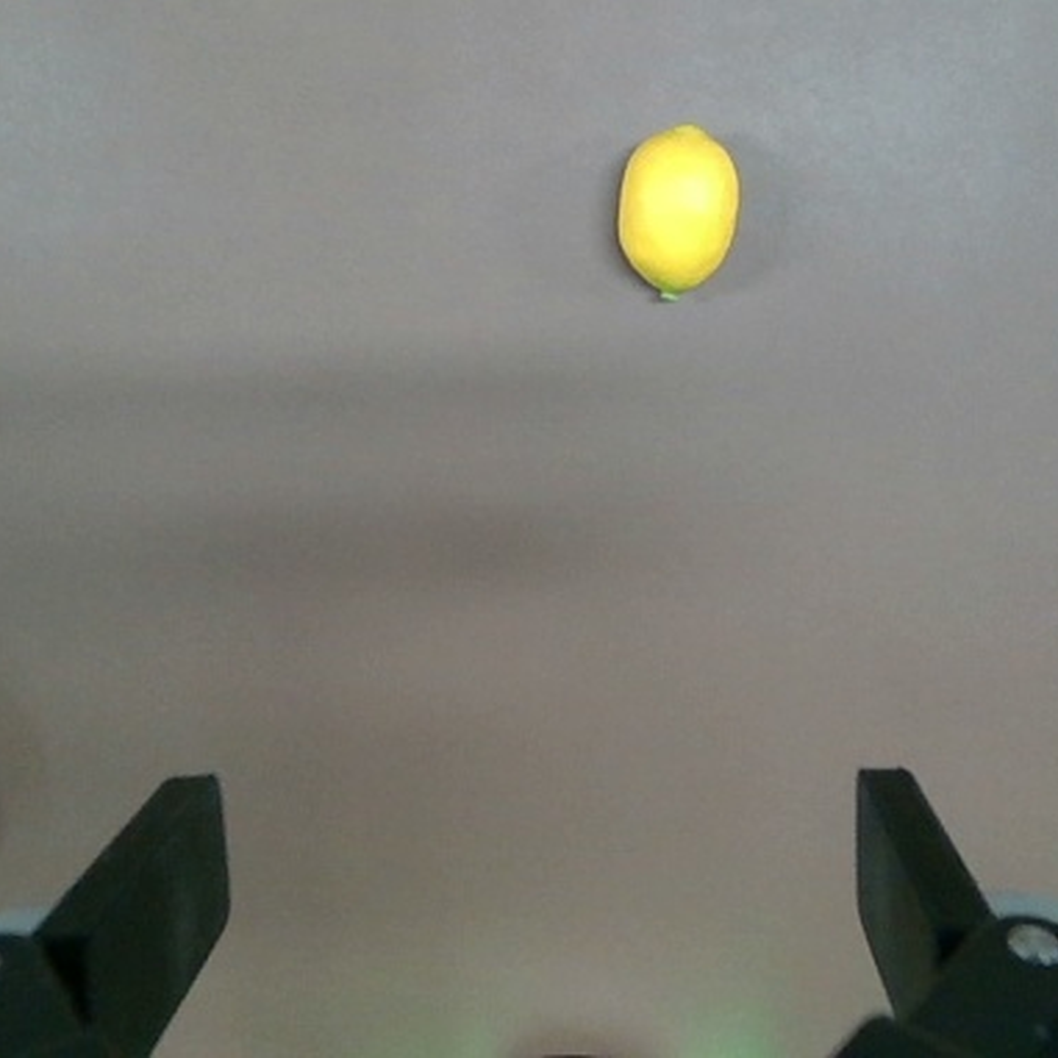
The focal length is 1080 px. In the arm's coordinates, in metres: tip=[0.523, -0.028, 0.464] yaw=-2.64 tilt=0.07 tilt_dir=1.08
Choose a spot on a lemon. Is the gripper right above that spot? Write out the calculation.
Lemon: pixel (678, 190)
Where the gripper would land: (637, 374)
Gap right in the picture ≈ 0.023 m
Gap up in the picture ≈ 0.103 m
Picture right, in the arm's axes = (cos(yaw), sin(yaw)) = (cos(-2.64), sin(-2.64)) = (-0.877, -0.481)
Picture up, in the arm's axes = (-sin(yaw), cos(yaw)) = (0.481, -0.877)
Move = gap right * picture right + gap up * picture up = 0.023 * (-0.877, -0.481) + 0.103 * (0.481, -0.877) = (0.029, -0.101) m
Goal = tip + move = (0.523, -0.028) + (0.029, -0.101) = (0.552, -0.129) m
Distance to move = sqrt(0.029^2 + (-0.101)^2) = 0.105 m
Lined up (within 0.02 m)? 0.105 >= 0.02, so no
